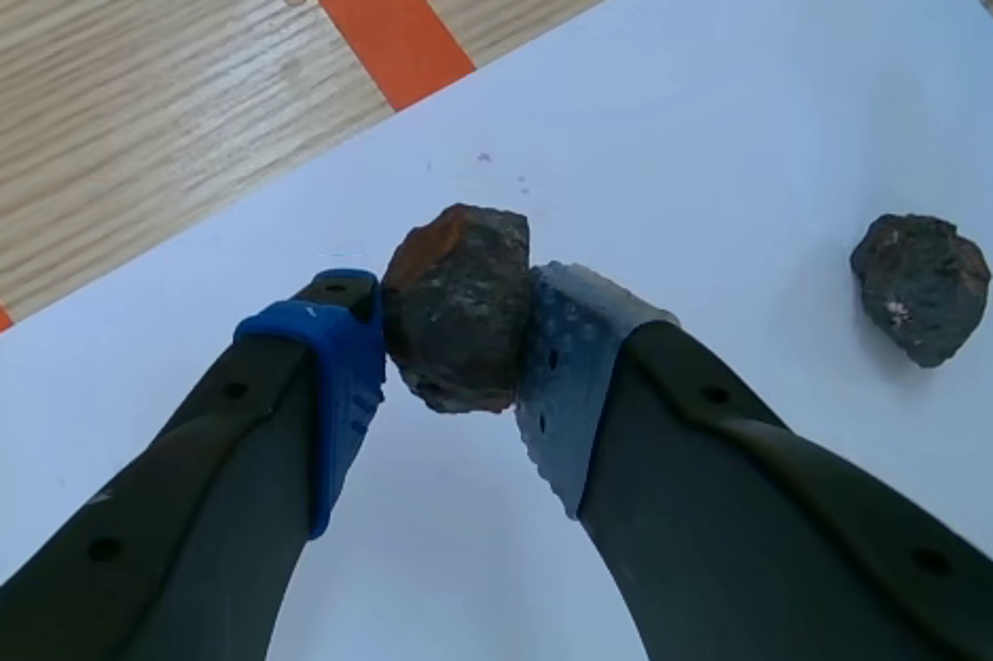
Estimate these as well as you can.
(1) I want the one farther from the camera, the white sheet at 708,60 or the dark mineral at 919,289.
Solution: The white sheet
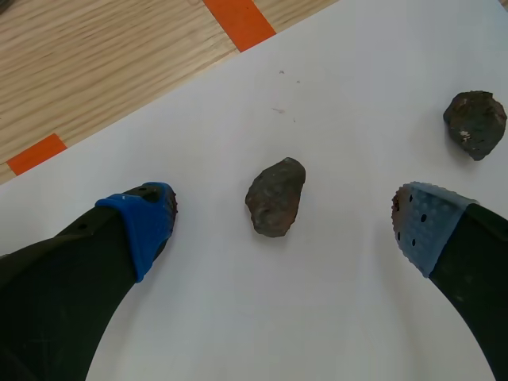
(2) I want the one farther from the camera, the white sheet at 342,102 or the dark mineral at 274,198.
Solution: The white sheet
